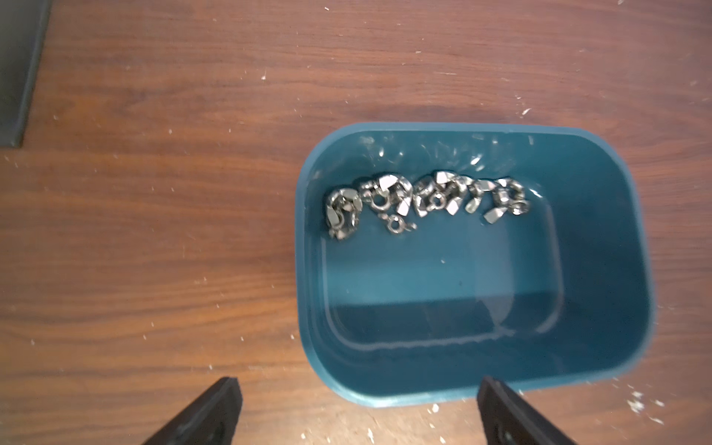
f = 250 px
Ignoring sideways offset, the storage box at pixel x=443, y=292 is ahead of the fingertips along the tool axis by 4.5 inches.
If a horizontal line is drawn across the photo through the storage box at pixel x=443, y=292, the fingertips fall below it.
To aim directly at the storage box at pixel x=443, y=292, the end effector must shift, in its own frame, down.
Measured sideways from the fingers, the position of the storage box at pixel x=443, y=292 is 3.0 inches right.
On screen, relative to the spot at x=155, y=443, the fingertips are higher.
